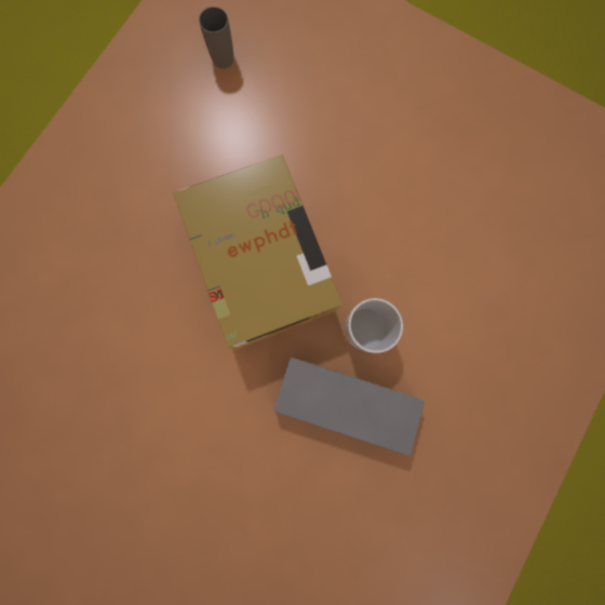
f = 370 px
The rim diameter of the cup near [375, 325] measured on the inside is 4.9cm.
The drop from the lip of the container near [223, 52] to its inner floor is 5.0cm.
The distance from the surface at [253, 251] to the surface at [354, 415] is 19.4cm.
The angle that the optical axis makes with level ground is 82°.
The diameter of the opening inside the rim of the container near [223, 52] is 3.0cm.
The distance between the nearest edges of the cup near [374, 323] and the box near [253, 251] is 1.1cm.
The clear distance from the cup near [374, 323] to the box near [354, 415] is 2.9cm.
